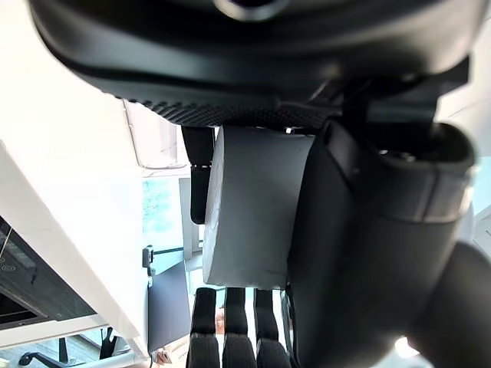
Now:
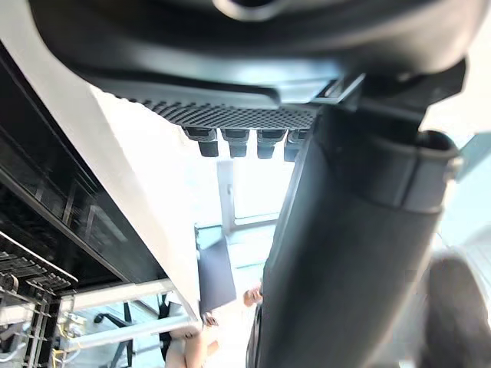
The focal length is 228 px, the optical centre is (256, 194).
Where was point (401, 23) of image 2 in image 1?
on the gripper
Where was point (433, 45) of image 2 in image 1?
on the gripper
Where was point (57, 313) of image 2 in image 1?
out of view
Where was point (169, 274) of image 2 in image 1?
[99, 310]
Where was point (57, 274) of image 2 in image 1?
out of view
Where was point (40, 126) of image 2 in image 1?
out of view
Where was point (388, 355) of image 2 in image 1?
out of view
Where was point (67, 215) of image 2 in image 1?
out of view
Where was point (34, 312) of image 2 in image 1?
out of view
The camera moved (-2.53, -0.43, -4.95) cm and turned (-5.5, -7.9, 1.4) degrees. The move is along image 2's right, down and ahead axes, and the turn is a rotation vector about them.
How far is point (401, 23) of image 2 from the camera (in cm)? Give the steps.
Match in image 1: it moves with the camera, so can't triangulate
Estimated depth: about 3.6 cm
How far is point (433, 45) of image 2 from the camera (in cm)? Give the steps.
Match in image 1: it moves with the camera, so can't triangulate
Estimated depth: about 4.0 cm
